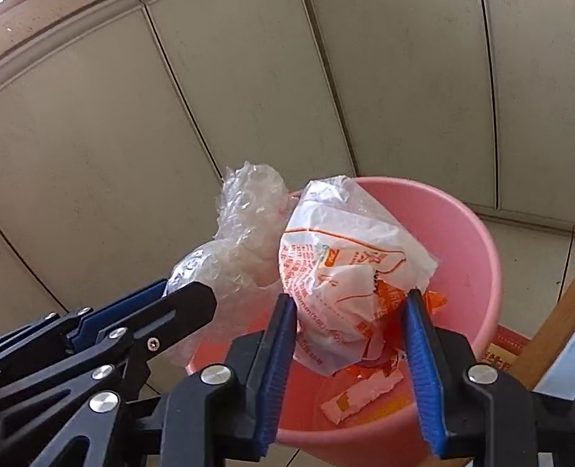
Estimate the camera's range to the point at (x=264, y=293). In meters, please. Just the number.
0.169
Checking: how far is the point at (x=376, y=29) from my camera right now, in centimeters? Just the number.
67.3
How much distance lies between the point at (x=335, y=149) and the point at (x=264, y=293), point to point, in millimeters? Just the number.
792
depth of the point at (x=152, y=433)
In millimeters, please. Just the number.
69
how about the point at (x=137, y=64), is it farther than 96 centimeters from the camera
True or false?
false
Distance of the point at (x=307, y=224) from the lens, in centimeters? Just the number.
13.1
